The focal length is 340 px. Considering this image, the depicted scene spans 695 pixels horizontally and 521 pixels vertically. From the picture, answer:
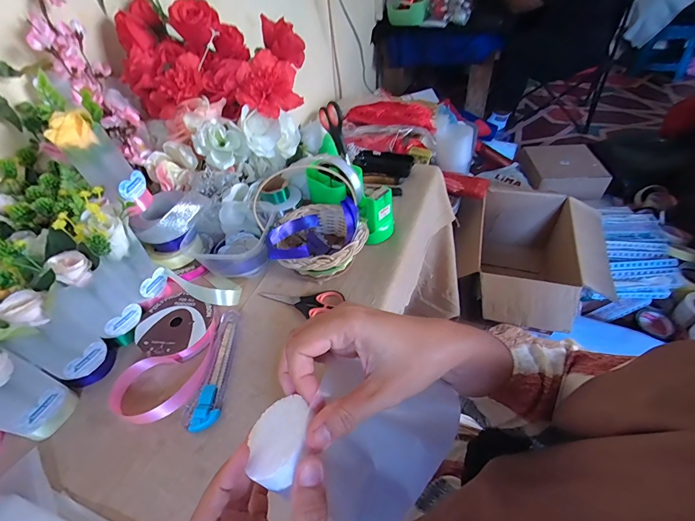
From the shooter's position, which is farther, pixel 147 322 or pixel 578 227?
pixel 578 227

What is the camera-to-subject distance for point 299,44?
0.58 meters

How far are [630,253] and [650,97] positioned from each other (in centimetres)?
110.2

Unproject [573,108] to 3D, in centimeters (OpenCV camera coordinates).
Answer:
(116.8, -78.7, 177.0)

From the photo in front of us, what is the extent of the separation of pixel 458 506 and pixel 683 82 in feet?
7.29

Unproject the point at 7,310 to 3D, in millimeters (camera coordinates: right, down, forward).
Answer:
(-327, 48, 328)

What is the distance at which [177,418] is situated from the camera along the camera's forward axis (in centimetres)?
36.3

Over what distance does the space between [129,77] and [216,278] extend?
1.080ft

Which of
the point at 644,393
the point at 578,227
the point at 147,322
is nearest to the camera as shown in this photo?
the point at 644,393

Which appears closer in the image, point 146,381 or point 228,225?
point 146,381

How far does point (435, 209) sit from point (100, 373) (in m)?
0.55

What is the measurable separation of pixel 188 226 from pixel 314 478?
406mm

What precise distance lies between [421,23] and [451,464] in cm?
159.1

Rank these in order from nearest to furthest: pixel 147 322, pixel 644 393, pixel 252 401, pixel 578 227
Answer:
pixel 644 393, pixel 252 401, pixel 147 322, pixel 578 227

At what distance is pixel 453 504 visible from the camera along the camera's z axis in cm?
34.0

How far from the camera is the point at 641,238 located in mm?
1038

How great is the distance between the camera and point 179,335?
1.358ft

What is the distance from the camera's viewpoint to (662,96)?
157.6 centimetres

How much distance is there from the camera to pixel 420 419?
0.26 m

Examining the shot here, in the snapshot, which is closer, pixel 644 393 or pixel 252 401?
pixel 644 393

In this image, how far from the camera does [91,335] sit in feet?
1.34

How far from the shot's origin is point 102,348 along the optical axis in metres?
0.40

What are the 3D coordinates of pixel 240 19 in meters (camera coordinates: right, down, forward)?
(-0.258, -0.580, 0.823)
